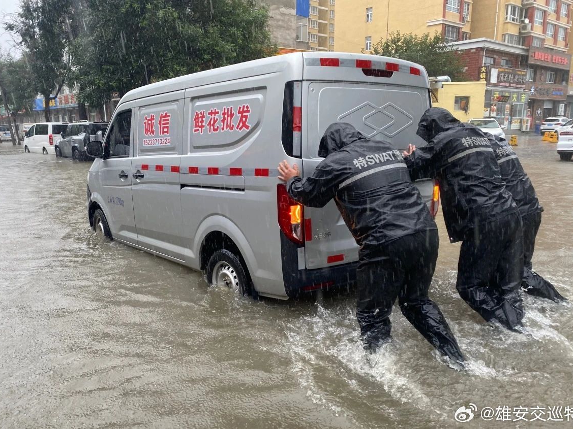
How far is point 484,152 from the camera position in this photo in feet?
11.6

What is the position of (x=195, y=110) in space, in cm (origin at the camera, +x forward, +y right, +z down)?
(427, -84, -96)

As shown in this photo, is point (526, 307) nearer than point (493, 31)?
Yes

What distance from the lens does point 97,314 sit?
170 inches

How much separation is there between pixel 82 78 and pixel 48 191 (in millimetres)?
6039

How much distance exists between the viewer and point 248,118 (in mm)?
3741

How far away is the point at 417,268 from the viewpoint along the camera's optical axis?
10.1ft

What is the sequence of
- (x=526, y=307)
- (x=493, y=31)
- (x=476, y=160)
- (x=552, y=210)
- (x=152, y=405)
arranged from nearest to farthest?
1. (x=152, y=405)
2. (x=476, y=160)
3. (x=526, y=307)
4. (x=552, y=210)
5. (x=493, y=31)

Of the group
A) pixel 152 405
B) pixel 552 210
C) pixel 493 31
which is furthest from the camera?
pixel 493 31

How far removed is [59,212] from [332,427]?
8413mm

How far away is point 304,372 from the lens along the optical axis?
3.22 meters

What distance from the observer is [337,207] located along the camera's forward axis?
350 cm

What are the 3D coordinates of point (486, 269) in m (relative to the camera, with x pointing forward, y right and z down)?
(3.62, 1.55, 0.43)

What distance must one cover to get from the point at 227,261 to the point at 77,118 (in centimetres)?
5393

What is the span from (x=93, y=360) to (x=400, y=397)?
2.22 meters

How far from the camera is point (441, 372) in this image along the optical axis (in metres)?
3.13

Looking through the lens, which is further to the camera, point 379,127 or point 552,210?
point 552,210

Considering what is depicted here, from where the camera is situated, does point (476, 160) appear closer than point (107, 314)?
Yes

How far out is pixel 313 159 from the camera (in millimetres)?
3443

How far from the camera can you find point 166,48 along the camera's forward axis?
15885mm

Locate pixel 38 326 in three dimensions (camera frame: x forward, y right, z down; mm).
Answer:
(4065, -2188, 993)

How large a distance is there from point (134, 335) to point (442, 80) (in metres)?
13.5

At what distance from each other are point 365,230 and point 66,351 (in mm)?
2487
